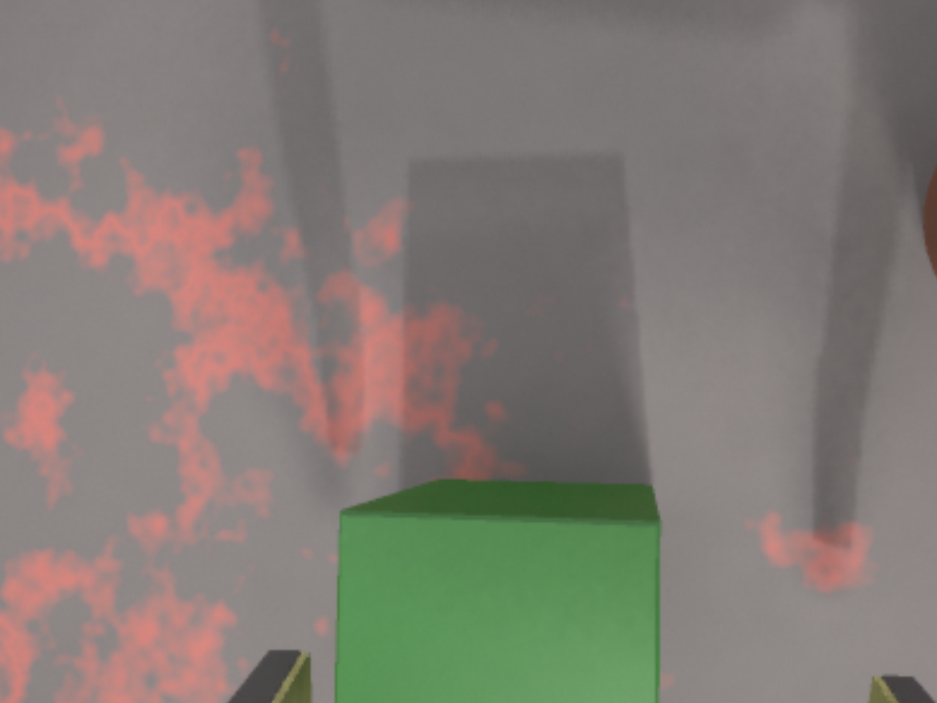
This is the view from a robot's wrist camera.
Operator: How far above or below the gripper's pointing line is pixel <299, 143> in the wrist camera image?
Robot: 9.9 centimetres up
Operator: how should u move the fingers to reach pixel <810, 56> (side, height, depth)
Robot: 4.9 centimetres right, then 11.6 centimetres up, then 6.0 centimetres forward
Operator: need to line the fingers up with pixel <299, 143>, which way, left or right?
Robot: Left
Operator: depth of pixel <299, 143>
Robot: 17.1 centimetres
